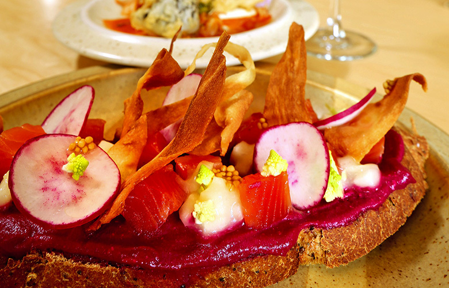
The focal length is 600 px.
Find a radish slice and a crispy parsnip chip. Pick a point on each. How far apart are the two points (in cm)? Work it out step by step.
Radish slice: at (59, 185), depth ≈ 23.5 cm
Crispy parsnip chip: at (184, 132), depth ≈ 23.2 cm
Difference in the image plane ≈ 5.3 cm
Depth difference = 23.5 - 23.2 = 0.3 cm
Straight-line distance = sqrt(difference in the image plane^2 + depth difference^2) = sqrt(5.3^2 + 0.3^2) = 5.3 cm
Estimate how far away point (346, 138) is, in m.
0.269
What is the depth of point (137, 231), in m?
0.240
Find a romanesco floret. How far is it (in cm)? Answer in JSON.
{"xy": [334, 182], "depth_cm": 25.4}
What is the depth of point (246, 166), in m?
0.263
